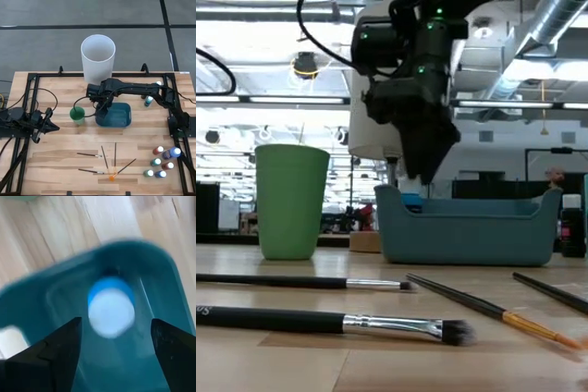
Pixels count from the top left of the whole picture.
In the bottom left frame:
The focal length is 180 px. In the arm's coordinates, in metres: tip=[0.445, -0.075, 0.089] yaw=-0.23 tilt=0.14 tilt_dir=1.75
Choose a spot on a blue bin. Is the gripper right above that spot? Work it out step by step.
Blue bin: at (35, 305)
Spot straight below the gripper: (118, 324)
Offset right in the picture ≈ -0.087 m
Offset up in the picture ≈ -0.012 m, after correcting for the viewing angle (in raw pixels, the point is above the landing spot)
Picture right, in the arm's axes = (cos(yaw), sin(yaw)) = (cos(-0.23), sin(-0.23)) = (0.974, -0.228)
Picture up, in the arm's axes = (-sin(yaw), cos(yaw)) = (0.228, 0.974)
Move = offset right × picture right + offset up × picture up = -0.087 × (0.974, -0.228) + (-0.012) × (0.228, 0.974) = (-0.087, 0.008) m
New position = tip + move = (0.445, -0.075) + (-0.087, 0.008) = (0.358, -0.067) m
Length of the move = √((-0.087)² + 0.008²) = 0.087 m
Lined up (within 0.02 m)? 0.087 ≥ 0.02, so no
